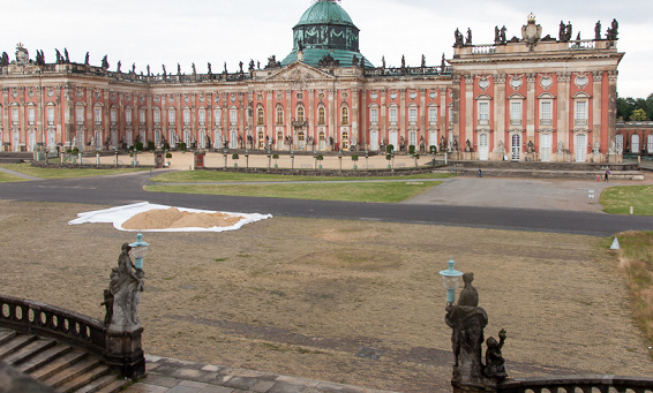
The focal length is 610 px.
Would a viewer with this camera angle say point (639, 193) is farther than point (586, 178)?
No

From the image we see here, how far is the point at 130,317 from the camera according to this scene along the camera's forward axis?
12.9 meters

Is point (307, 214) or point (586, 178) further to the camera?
point (586, 178)

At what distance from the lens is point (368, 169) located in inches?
2291

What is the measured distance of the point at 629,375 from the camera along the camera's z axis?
12.9 meters

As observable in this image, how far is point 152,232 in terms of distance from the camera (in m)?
29.7

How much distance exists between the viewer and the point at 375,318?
55.0 ft

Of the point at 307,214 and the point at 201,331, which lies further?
the point at 307,214

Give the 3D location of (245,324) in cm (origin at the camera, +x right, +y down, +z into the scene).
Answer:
(-218, 344, 1646)

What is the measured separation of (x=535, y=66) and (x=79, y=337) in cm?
5914

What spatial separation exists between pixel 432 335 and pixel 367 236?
1307cm

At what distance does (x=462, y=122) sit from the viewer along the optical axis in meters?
66.4

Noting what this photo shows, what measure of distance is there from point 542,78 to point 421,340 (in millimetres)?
54802

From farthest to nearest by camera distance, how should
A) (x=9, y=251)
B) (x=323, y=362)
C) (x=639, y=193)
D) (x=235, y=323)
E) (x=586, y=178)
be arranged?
(x=586, y=178) → (x=639, y=193) → (x=9, y=251) → (x=235, y=323) → (x=323, y=362)

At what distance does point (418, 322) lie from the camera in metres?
16.5

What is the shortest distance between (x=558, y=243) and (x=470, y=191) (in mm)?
19835

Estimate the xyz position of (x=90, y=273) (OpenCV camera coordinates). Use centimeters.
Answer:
(-830, 272, 2172)

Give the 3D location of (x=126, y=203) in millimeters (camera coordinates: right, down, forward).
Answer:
(-12998, 443, 39932)

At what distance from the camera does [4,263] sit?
2323 centimetres

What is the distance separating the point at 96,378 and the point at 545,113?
59.5 meters

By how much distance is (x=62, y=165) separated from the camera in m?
69.7

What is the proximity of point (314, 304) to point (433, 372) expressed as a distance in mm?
5633

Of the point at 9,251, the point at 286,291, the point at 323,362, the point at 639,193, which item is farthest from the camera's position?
the point at 639,193
